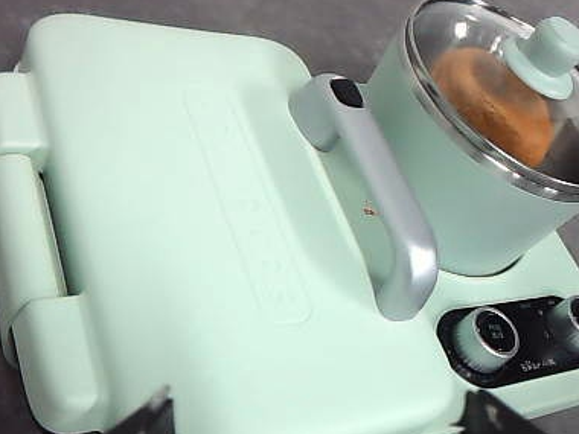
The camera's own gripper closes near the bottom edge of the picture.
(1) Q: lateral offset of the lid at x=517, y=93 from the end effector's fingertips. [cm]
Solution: Maybe 11.4 cm to the right.
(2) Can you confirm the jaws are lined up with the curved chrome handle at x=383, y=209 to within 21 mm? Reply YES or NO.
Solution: NO
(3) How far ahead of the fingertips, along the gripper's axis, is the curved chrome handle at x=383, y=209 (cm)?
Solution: 21.5 cm ahead.
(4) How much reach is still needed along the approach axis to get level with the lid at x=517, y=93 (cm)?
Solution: Estimated 31.0 cm.
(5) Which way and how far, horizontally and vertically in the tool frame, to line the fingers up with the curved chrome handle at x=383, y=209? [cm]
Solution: It's 2.8 cm to the right and 2.8 cm down.
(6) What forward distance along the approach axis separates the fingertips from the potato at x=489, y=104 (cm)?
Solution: About 31.2 cm along the axis.
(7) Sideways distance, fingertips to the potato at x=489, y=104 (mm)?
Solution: About 99 mm to the right.
